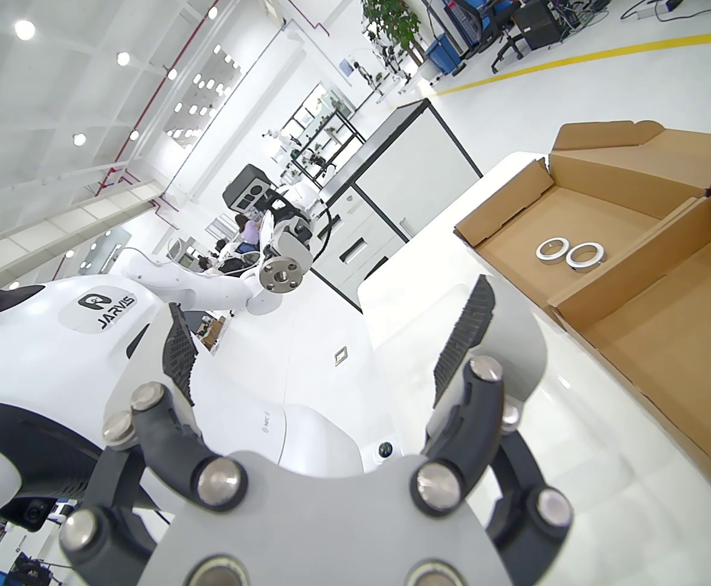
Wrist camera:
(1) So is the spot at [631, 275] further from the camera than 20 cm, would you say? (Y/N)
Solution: Y
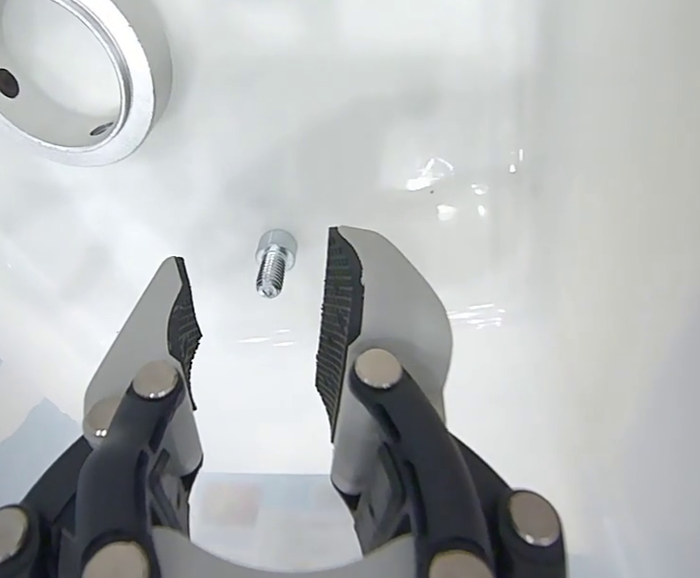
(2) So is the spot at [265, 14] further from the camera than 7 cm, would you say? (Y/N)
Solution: Y
